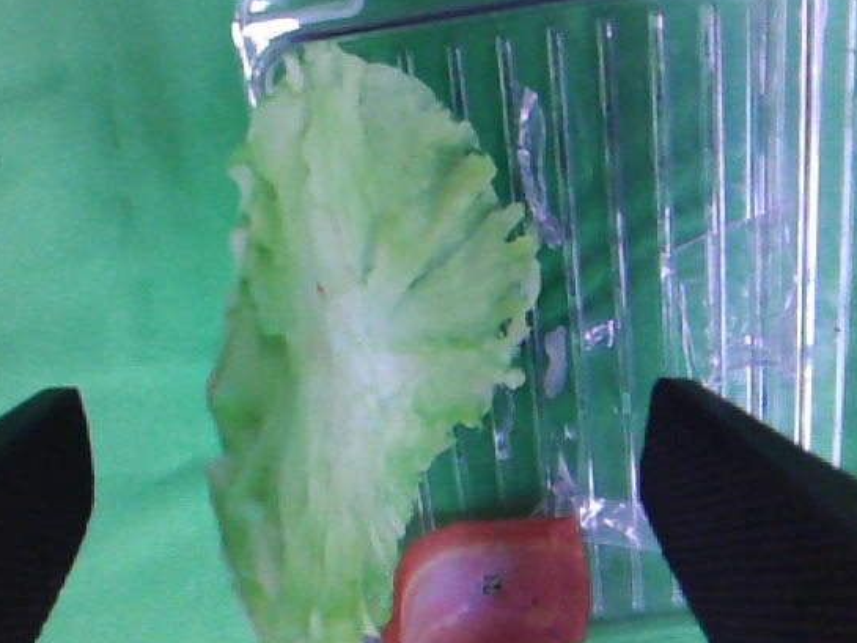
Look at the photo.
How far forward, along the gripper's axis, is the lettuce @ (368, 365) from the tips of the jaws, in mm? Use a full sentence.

The forward offset of the lettuce @ (368, 365) from the gripper's fingertips along the gripper's axis is 48 mm.

